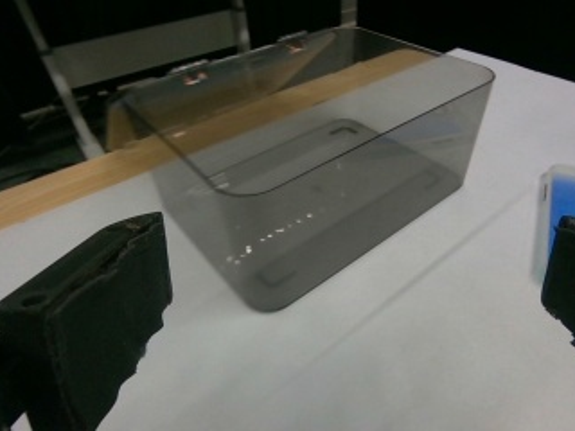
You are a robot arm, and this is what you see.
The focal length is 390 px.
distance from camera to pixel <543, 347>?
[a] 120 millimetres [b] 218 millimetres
b
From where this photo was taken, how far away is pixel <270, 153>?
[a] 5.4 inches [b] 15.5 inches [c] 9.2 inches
b
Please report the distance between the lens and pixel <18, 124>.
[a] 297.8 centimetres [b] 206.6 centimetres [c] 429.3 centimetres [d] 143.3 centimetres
d
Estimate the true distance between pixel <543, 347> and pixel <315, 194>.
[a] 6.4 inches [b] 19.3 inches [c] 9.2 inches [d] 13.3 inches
a
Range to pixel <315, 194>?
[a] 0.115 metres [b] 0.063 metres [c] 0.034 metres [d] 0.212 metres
d
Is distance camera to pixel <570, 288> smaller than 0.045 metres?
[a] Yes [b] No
b
